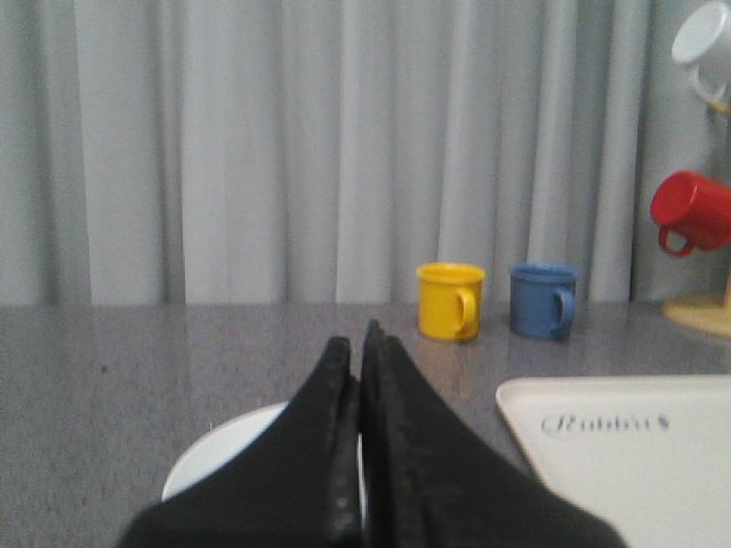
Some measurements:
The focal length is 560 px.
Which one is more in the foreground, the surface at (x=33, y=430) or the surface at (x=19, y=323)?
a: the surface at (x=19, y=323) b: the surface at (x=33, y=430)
b

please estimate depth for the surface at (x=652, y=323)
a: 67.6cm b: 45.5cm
a

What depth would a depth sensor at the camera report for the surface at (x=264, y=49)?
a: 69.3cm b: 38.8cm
a

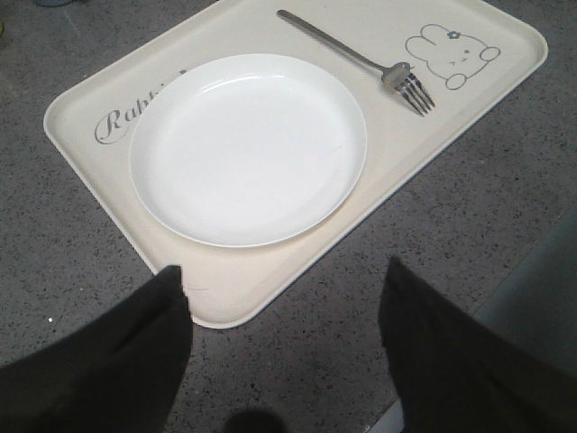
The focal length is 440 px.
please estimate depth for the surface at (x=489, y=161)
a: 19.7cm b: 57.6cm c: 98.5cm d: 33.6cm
d

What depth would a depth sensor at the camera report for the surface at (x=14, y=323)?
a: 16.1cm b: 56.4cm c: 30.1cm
c

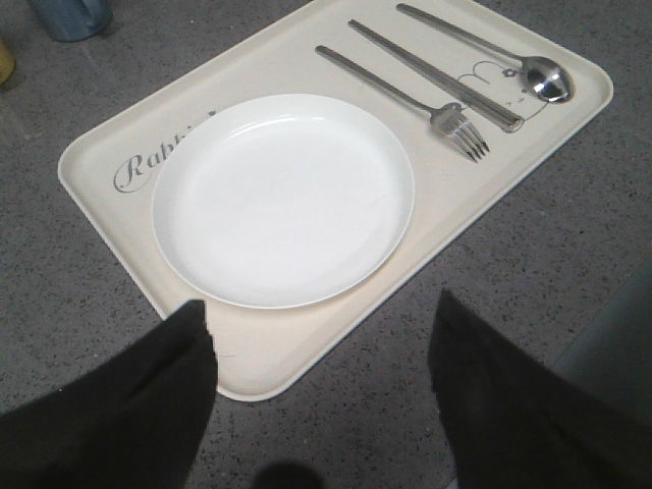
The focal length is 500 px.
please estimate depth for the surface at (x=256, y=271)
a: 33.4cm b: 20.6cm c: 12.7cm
a

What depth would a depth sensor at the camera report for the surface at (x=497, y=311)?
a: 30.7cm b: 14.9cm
a

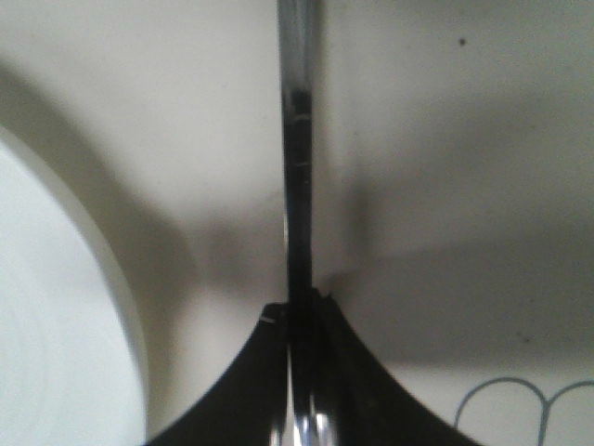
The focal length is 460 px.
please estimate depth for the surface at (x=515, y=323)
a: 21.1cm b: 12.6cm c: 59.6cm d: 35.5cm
b

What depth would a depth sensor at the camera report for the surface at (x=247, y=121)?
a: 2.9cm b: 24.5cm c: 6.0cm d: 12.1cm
d

